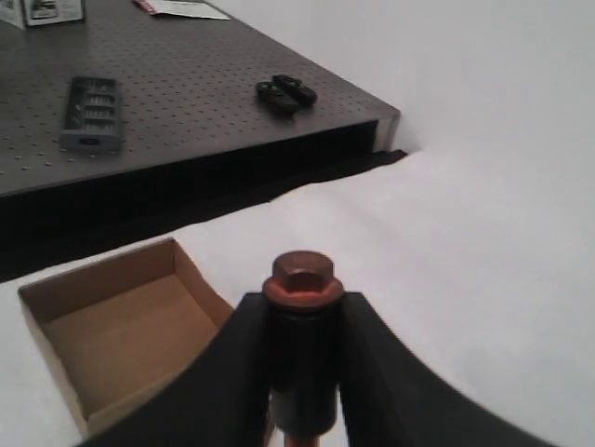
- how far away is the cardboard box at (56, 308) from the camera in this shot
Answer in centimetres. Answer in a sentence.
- The cardboard box at (56, 308) appears at a camera distance of 42.9 centimetres.
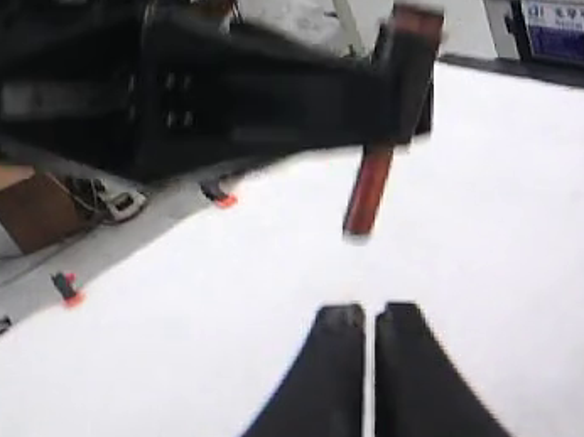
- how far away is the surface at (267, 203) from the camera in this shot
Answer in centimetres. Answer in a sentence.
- The surface at (267, 203) appears at a camera distance of 77.3 centimetres.
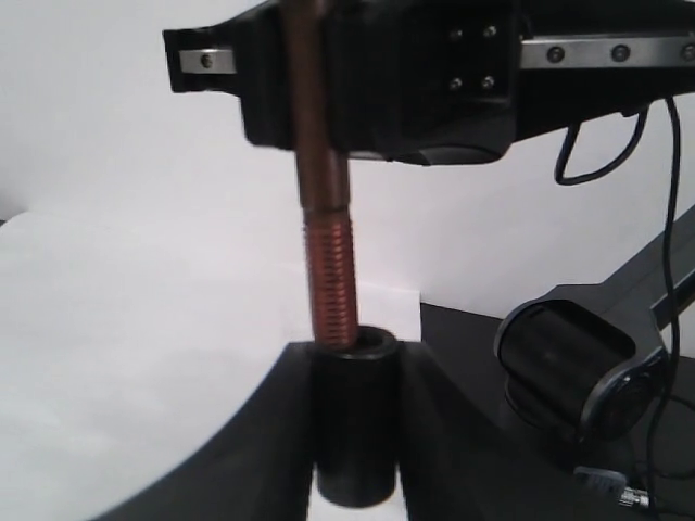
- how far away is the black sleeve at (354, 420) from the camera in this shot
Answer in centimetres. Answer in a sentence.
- The black sleeve at (354, 420) appears at a camera distance of 10.2 centimetres.
